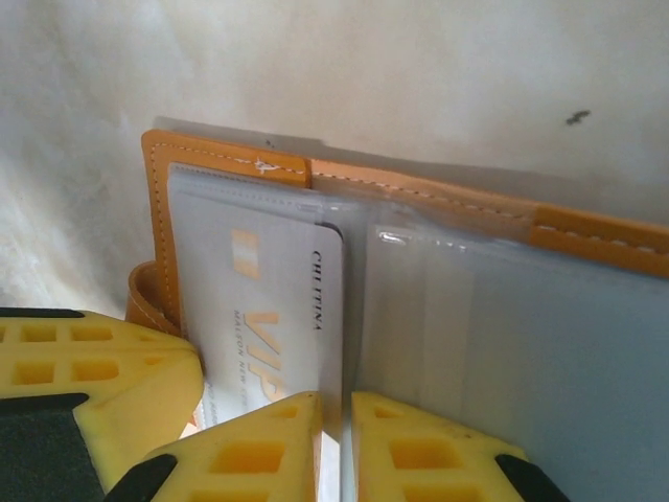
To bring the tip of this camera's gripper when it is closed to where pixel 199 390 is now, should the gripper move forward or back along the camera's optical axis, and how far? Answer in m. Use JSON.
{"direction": "forward", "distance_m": 0.026}

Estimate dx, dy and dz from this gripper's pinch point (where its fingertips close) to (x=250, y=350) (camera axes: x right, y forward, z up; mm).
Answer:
(-22, 11, 11)

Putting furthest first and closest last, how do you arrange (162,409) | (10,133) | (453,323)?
(10,133) > (162,409) > (453,323)

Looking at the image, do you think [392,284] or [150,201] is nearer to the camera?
[392,284]

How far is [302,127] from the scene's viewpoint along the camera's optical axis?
8.6cm

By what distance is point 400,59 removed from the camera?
0.230ft

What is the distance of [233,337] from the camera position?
0.11m

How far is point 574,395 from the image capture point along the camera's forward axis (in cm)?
6.2

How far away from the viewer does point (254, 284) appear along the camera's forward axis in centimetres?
9.5

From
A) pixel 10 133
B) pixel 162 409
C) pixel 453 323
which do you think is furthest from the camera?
pixel 10 133

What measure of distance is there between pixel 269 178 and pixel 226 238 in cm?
1.9

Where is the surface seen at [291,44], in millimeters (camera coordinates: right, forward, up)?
(-9, 82, 42)

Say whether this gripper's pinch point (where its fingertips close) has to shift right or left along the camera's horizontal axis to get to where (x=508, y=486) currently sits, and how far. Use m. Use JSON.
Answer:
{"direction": "right", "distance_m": 0.023}

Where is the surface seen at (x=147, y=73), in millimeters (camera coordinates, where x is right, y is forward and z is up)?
(-50, 110, 49)

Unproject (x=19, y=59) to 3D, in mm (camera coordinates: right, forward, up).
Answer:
(-114, 148, 71)

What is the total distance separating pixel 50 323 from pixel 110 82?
72mm

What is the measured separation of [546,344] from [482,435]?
20 millimetres

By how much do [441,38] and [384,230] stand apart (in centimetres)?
3.3

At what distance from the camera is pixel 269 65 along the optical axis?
8.6cm

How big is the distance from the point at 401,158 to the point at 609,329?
1.68 inches

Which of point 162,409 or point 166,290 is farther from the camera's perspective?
point 166,290

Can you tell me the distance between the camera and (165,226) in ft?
0.38

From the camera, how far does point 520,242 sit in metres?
0.06

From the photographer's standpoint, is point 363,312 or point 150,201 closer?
point 363,312

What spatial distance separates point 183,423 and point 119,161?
0.272 feet

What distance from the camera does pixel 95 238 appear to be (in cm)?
15.8

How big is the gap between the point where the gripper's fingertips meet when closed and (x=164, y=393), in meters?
0.04
